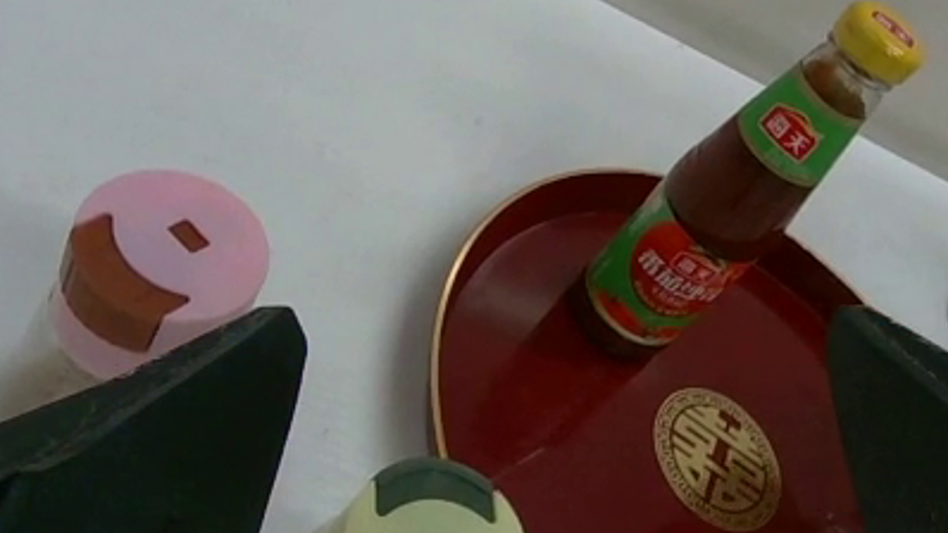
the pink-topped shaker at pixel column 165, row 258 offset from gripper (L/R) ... Left by 10 cm.
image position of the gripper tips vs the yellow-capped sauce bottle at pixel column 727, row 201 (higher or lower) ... Lower.
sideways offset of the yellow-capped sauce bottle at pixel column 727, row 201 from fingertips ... Right by 6 cm.
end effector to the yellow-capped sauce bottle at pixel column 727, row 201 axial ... 16 cm.
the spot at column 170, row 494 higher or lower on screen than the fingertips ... Lower.
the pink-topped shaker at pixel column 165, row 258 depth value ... 22 cm.
